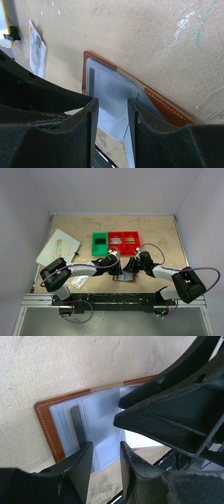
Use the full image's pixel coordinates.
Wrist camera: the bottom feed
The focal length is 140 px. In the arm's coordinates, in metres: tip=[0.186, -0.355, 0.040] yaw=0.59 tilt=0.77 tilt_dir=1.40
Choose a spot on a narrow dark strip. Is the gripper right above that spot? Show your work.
Narrow dark strip: at (78, 427)
Where the gripper would land: (96, 437)
Offset right in the image ~ -0.021 m
Offset up in the image ~ 0.017 m
Image right, in the arm's axes = (cos(yaw), sin(yaw)) = (cos(0.59), sin(0.59)) = (0.831, 0.556)
Image up, in the arm's axes = (-sin(yaw), cos(yaw)) = (-0.556, 0.831)
Move = offset right * image right + offset up * image up = -0.021 * (0.831, 0.556) + 0.017 * (-0.556, 0.831) = (-0.027, 0.002) m
New position = tip + move = (0.186, -0.355) + (-0.027, 0.002) = (0.159, -0.353) m
Length of the move = sqrt((-0.027)**2 + 0.002**2) = 0.027 m
Lined up (within 0.02 m)? 0.027 >= 0.02, so no
